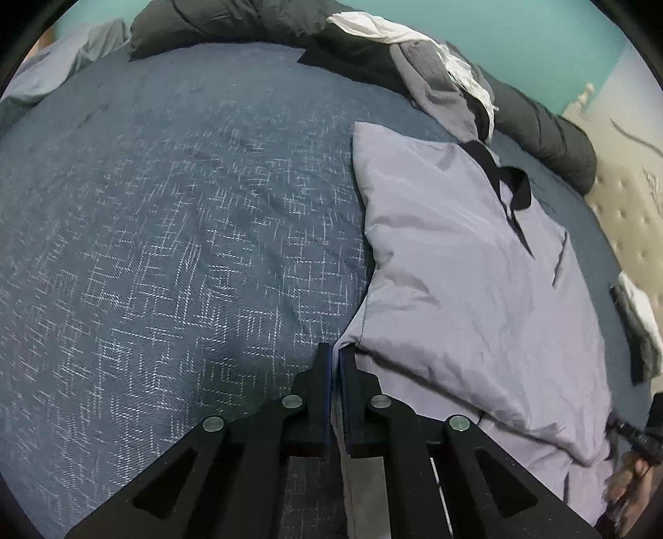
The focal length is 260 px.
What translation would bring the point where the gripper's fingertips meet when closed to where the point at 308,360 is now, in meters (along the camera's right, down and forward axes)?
(-0.013, 0.007, 0.004)

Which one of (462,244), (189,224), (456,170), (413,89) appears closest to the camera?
(189,224)

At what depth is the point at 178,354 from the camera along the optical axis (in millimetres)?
112

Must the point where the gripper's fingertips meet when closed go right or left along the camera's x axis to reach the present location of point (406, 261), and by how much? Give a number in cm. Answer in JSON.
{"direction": "right", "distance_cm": 4.5}

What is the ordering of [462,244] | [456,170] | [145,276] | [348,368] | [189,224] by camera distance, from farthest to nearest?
[456,170]
[462,244]
[189,224]
[145,276]
[348,368]

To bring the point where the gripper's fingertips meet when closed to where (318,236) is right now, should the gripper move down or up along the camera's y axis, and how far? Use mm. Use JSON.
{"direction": "up", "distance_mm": 67}

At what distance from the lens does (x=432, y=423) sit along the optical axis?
2.74 inches

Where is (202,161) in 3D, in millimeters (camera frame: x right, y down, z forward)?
(-110, -103, 179)

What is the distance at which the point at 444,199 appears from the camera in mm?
202

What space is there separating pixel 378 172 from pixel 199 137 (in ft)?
0.563

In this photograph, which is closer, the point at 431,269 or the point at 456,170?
the point at 431,269

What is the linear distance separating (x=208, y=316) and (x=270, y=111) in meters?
0.245

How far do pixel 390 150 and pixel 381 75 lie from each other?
364mm

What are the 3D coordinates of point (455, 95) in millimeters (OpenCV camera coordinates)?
(270, -415, 409)

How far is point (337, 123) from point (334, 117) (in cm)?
1.7

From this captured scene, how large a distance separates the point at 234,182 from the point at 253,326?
11.5 cm

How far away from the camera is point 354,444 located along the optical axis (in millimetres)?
65

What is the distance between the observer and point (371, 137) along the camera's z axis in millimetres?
223

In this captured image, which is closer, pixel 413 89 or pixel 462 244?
pixel 462 244

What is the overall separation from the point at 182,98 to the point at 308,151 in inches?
7.89

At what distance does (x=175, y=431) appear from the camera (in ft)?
0.305

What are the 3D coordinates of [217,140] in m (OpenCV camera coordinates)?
(-0.108, -0.132, 0.196)

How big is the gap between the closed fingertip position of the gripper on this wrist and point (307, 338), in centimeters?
1.7

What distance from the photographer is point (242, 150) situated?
198 millimetres

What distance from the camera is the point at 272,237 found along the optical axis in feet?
0.539

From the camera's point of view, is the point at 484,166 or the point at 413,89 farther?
the point at 413,89

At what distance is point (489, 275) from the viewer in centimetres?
16.8
